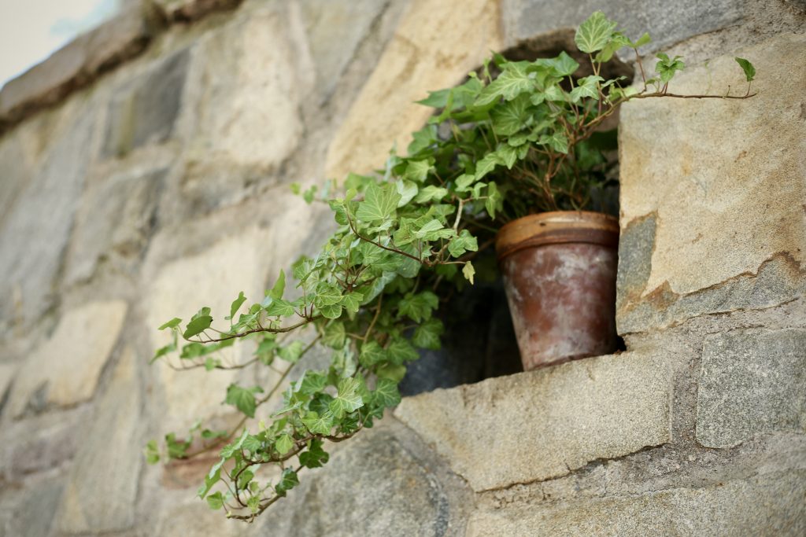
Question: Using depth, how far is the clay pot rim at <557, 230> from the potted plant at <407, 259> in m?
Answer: 0.16 metres

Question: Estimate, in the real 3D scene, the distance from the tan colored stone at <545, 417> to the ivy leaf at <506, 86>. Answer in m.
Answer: 0.32 metres

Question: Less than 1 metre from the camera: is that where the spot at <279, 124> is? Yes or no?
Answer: no

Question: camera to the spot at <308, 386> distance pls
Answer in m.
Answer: 1.25 metres

